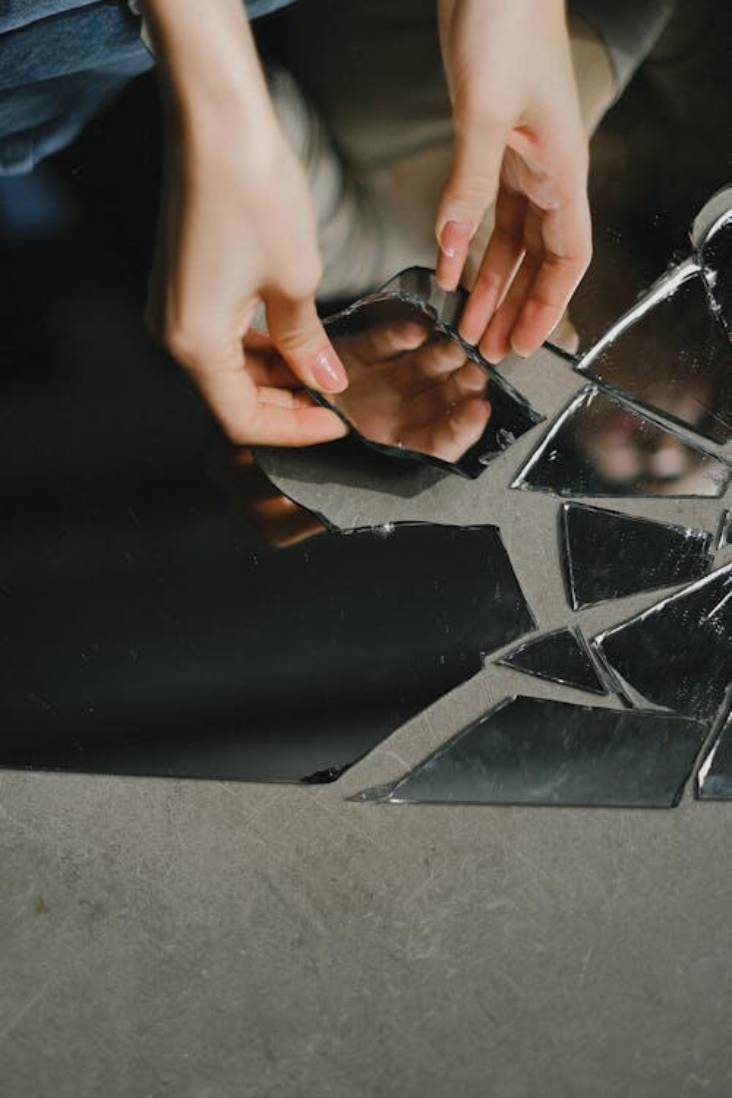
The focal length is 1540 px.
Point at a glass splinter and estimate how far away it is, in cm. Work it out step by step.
Pixel: (557, 759)
Edges: (363, 794), (700, 744)
Size in the image = sqrt((700 - 363)^2 + (794 - 744)^2) = 341 px
Physical size ≈ 15.5 cm
Depth = focal length * physical size / size in the image = 1540 * 15.5 / 341 = 70.0 cm
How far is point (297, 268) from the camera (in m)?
0.621
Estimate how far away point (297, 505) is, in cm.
66.0
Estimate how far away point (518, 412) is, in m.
0.672
